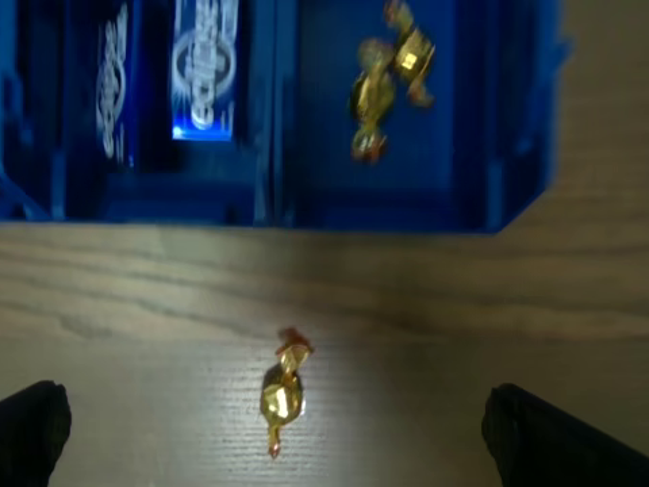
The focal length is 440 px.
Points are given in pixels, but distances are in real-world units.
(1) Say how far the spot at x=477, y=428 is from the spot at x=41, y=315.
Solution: 9.7 in.
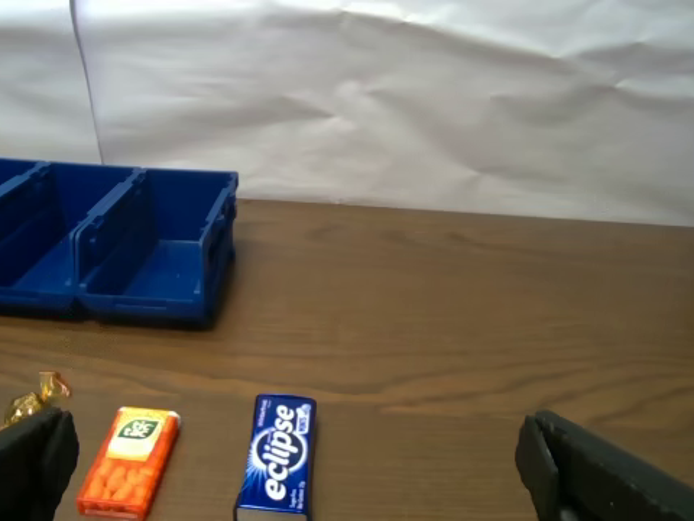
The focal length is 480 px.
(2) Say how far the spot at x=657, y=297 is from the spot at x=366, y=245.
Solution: 11.5 in.
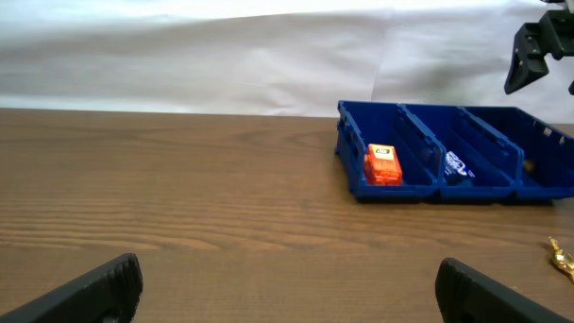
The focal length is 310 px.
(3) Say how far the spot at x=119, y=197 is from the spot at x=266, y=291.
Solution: 9.0 in.
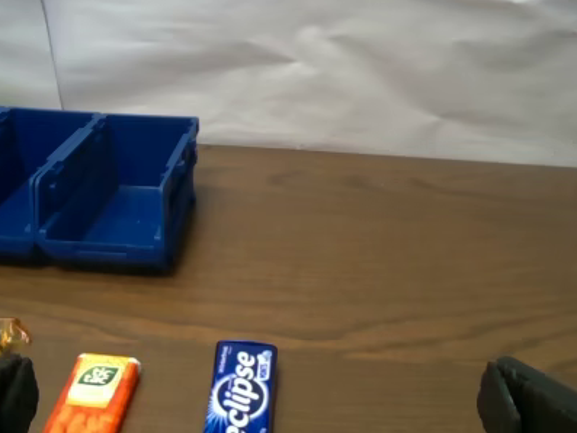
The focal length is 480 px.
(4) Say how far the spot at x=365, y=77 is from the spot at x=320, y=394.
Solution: 15.4 in.
